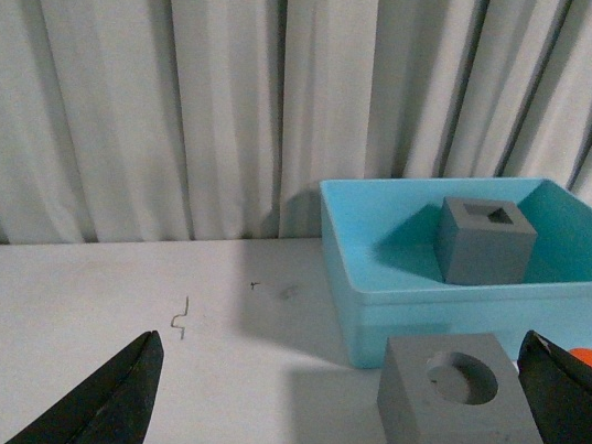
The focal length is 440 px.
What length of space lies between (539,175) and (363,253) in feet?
0.914

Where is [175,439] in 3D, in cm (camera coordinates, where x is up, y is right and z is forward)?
(-18.2, -10.1, 35.8)

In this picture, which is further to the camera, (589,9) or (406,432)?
(589,9)

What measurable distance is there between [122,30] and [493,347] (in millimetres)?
479

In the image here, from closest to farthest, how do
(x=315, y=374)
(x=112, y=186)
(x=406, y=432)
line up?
(x=406, y=432)
(x=315, y=374)
(x=112, y=186)

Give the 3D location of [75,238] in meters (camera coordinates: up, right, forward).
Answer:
(-0.024, -0.314, 0.621)

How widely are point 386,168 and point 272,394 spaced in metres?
0.347

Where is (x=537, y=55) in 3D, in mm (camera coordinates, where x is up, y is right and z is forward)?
(199, 290, 536)

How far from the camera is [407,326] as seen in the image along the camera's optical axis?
0.393m

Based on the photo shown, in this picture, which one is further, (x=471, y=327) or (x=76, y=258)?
(x=76, y=258)

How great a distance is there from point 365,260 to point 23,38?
479 millimetres

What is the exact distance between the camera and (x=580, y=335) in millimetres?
421

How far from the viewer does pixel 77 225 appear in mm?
616

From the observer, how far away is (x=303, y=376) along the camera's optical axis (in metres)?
0.419

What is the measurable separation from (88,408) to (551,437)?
3.51 inches

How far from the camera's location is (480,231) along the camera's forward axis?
497 millimetres

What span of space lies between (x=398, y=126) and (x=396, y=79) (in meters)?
0.061

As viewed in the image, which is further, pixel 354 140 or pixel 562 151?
pixel 562 151

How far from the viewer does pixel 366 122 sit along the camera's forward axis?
1.814ft

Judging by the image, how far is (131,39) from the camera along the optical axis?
1.595 ft

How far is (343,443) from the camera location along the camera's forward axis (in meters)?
0.355

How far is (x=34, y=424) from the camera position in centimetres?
6.8

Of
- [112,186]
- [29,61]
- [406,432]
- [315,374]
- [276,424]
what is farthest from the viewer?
[112,186]
